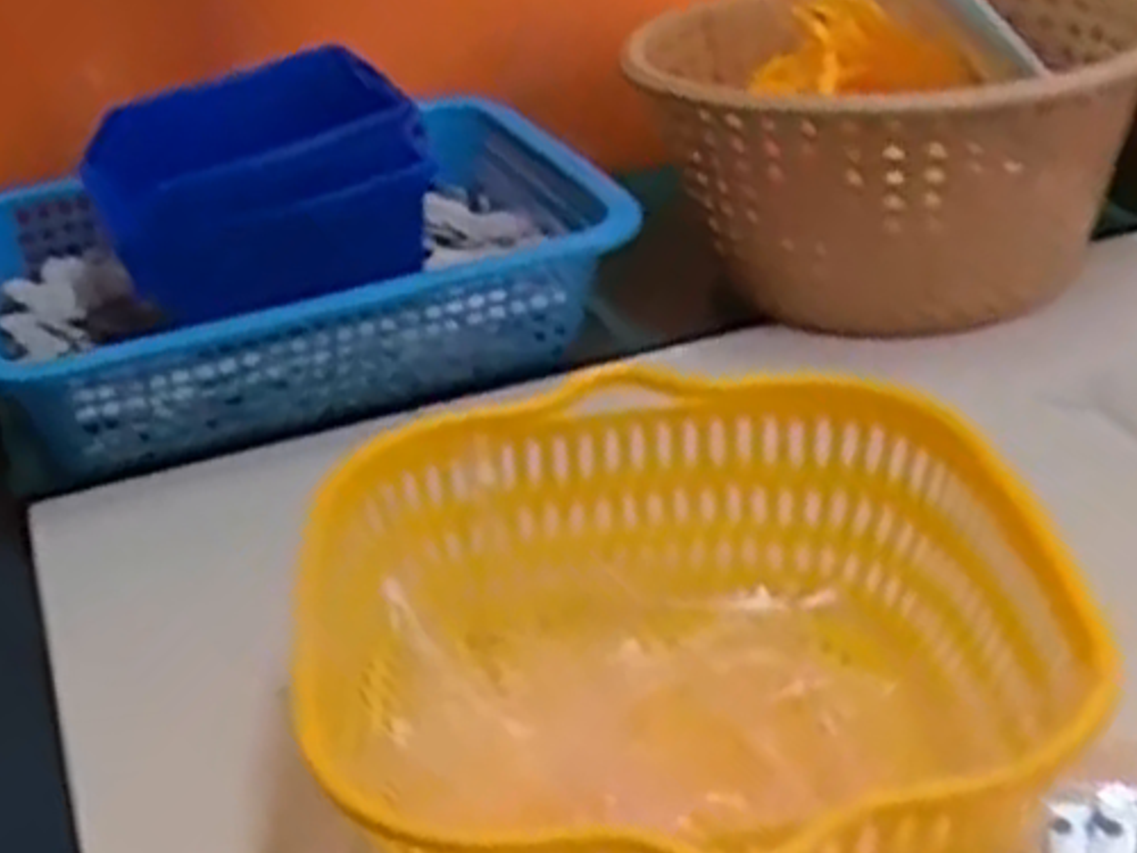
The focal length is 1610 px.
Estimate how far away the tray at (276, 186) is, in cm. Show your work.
Endpoints: (96, 216), (425, 134)
Physical size ≈ 14.7 cm
Size in pixels = √((425 - 96)² + (216 - 134)²) = 339 px
Depth = focal length × physical size / size in pixels = 1610 × 14.7 / 339 = 69.8 cm
